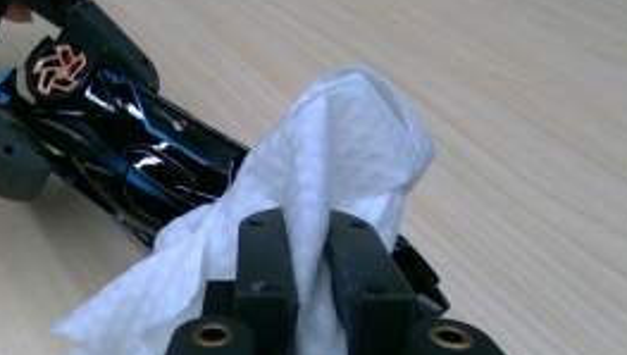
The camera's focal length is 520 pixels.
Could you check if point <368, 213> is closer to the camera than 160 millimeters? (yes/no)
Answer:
yes
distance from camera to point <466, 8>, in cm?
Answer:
33.7 centimeters
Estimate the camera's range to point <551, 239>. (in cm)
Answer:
21.2 centimeters
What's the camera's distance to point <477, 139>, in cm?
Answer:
25.0 centimeters
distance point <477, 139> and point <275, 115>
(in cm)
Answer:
9.4 centimeters
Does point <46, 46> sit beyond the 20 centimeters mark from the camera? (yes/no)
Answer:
no
